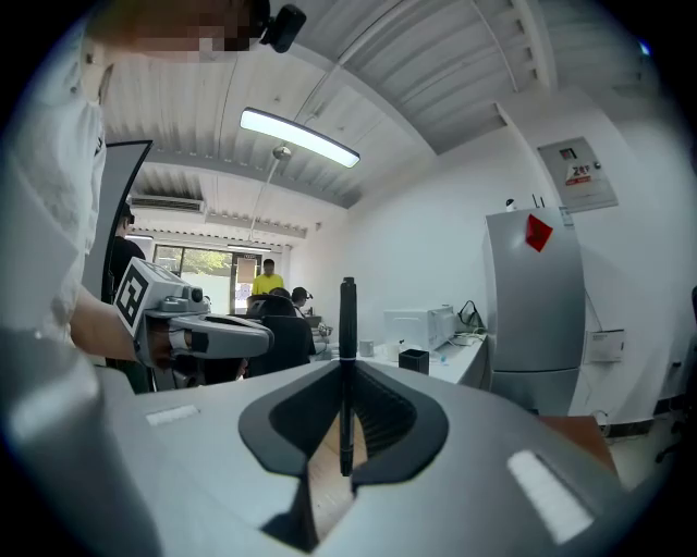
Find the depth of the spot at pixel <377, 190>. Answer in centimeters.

228.2 cm.

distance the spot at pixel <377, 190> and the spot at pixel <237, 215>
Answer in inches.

116.1 in.

